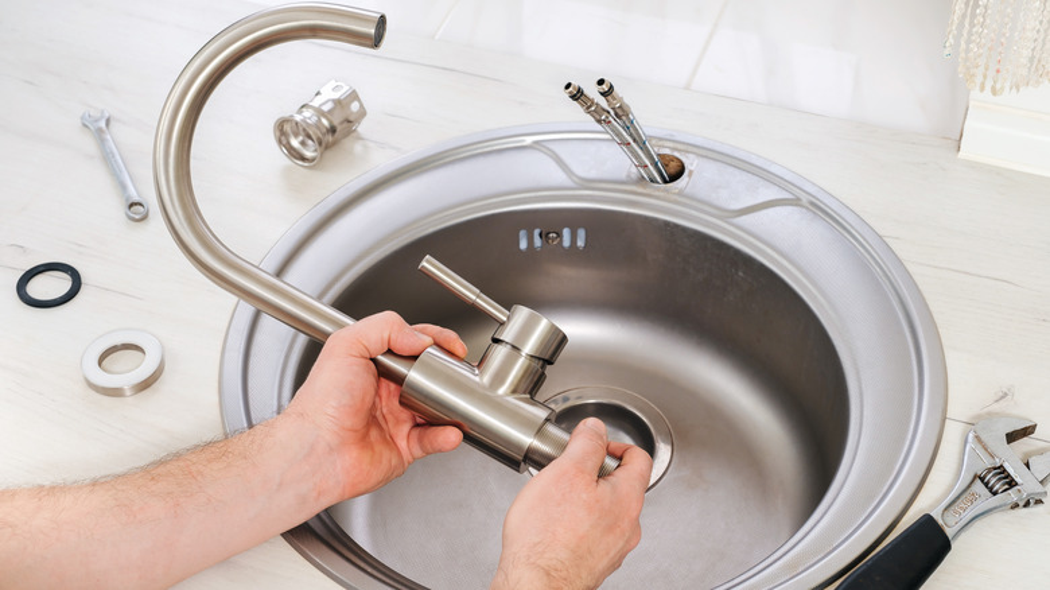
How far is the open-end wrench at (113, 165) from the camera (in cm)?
108.4
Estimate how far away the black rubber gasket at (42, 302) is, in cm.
97.8
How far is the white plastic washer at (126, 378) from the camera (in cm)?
89.1
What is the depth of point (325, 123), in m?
1.09
